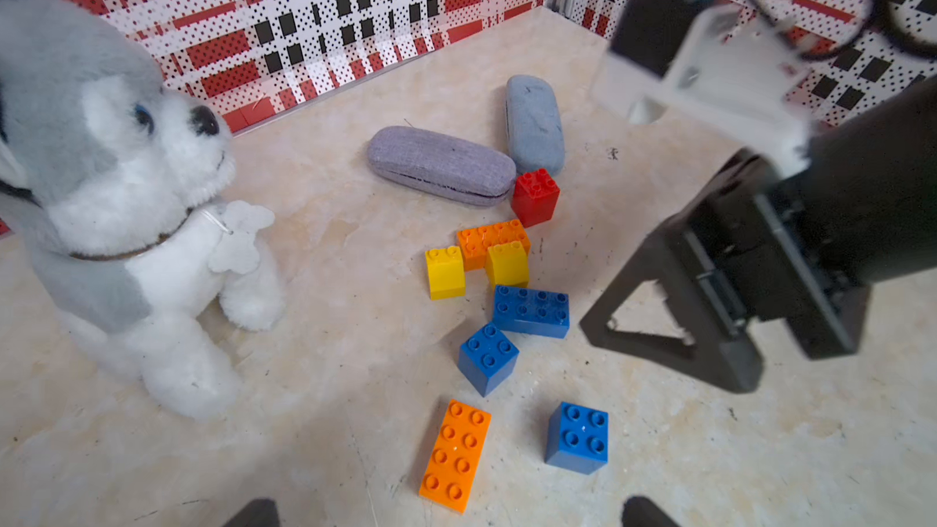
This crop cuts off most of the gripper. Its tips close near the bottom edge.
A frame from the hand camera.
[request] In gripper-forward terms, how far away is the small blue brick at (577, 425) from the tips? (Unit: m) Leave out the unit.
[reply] 0.134
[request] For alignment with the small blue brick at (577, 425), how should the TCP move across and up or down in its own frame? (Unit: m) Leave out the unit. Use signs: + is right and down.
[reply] (+0.087, +0.102)
